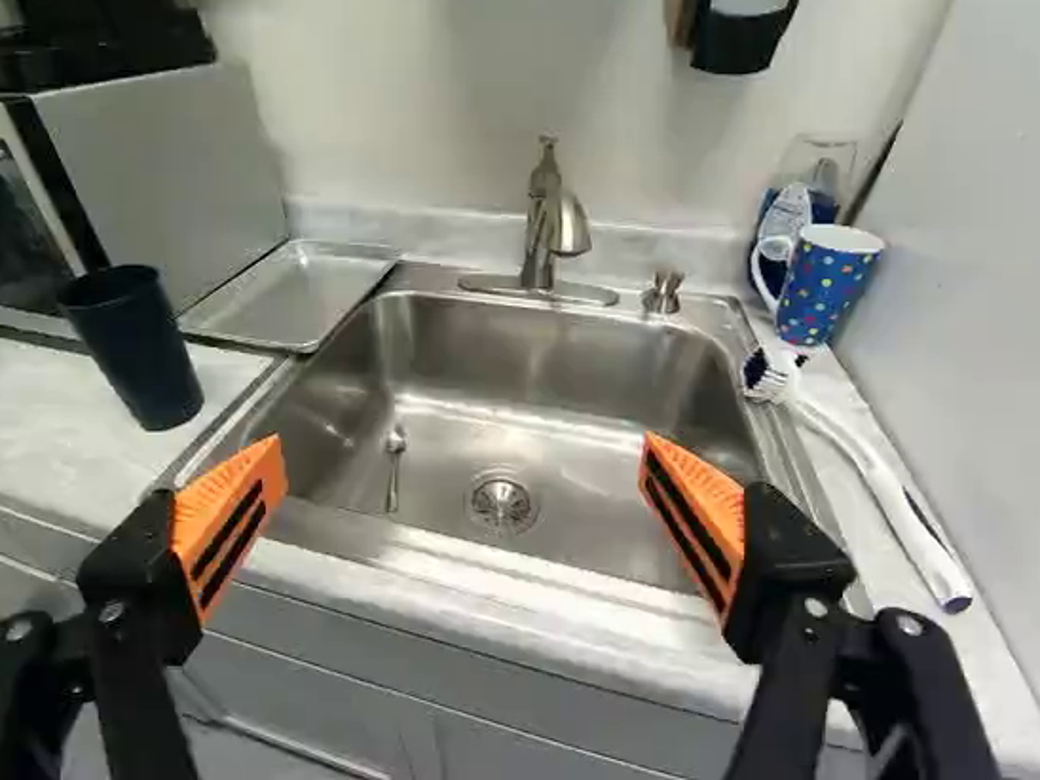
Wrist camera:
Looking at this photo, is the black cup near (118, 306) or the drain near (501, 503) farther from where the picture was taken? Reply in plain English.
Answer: In this photo, of the black cup near (118, 306) and the drain near (501, 503), the more distant one is the drain.
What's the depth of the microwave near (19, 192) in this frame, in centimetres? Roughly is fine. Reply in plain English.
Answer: The camera sees the microwave near (19, 192) at a depth of 47 cm.
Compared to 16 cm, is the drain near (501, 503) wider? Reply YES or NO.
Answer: NO
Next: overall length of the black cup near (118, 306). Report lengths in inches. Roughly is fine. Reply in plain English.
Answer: The longest side of the black cup near (118, 306) is approximately 7 in.
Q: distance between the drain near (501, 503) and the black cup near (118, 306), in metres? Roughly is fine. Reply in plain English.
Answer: A string stretched from the drain near (501, 503) to the black cup near (118, 306) would measure 0.53 m.
